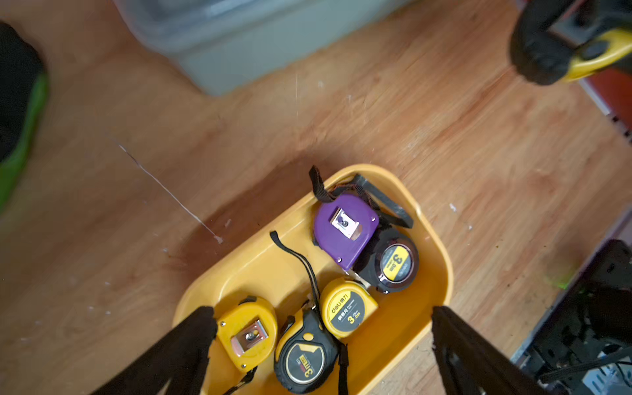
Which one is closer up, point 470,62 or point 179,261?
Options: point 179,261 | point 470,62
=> point 179,261
